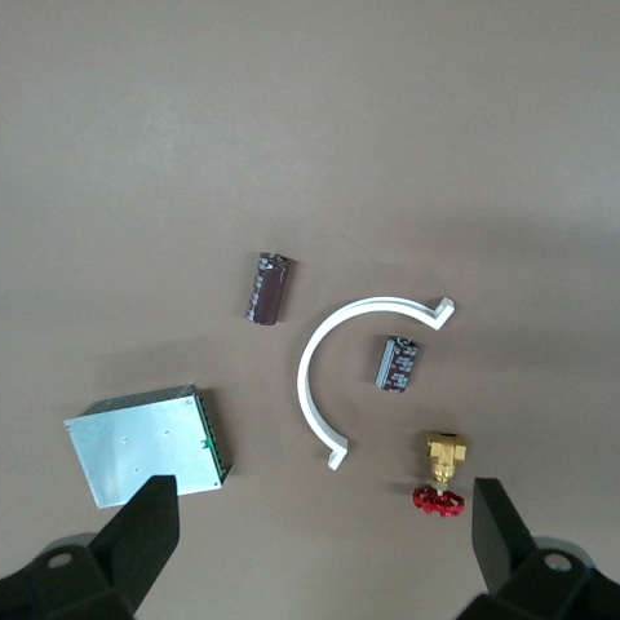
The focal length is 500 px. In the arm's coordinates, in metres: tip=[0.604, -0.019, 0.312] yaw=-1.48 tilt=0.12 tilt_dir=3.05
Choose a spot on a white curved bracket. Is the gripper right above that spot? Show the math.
White curved bracket: at (417, 310)
Where the gripper would land: (352, 317)
Gap right in the image ≈ 0.059 m
Gap up in the image ≈ 0.006 m
Image right, in the arm's axes = (cos(yaw), sin(yaw)) = (cos(-1.48), sin(-1.48)) = (0.091, -0.996)
Image up, in the arm's axes = (-sin(yaw), cos(yaw)) = (0.996, 0.091)
Move = gap right × image right + gap up × image up = 0.059 × (0.091, -0.996) + 0.006 × (0.996, 0.091) = (0.011, -0.058) m
Goal = tip + move = (0.604, -0.019) + (0.011, -0.058) = (0.615, -0.077) m
Length of the move = √(0.011² + (-0.058)²) = 0.059 m
Lined up (within 0.02 m)? 0.059 ≥ 0.02, so no
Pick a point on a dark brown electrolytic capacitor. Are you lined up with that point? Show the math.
Dark brown electrolytic capacitor: at (273, 265)
Where the gripper would land: (352, 317)
Gap right in the image ≈ -0.068 m
Gap up in the image ≈ 0.049 m
Image right, in the arm's axes = (cos(yaw), sin(yaw)) = (cos(-1.48), sin(-1.48)) = (0.091, -0.996)
Image up, in the arm's axes = (-sin(yaw), cos(yaw)) = (0.996, 0.091)
Move = gap right × image right + gap up × image up = -0.068 × (0.091, -0.996) + 0.049 × (0.996, 0.091) = (0.043, 0.072) m
Goal = tip + move = (0.604, -0.019) + (0.043, 0.072) = (0.647, 0.053) m
Length of the move = √(0.043² + 0.072²) = 0.084 m
Lined up (within 0.02 m)? 0.084 ≥ 0.02, so no
